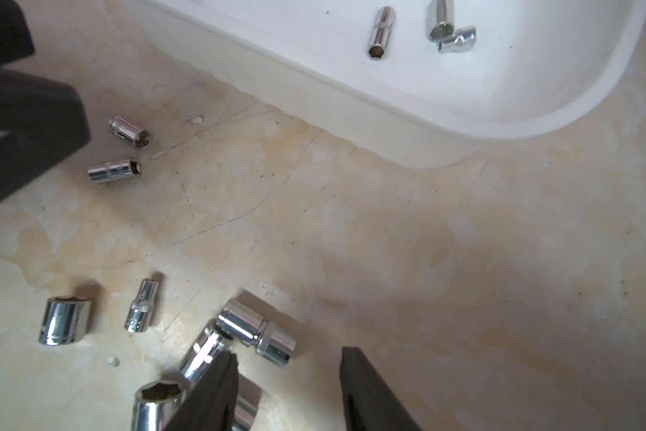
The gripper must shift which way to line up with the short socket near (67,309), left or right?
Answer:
left
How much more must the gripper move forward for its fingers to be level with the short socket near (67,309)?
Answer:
approx. 40 millimetres
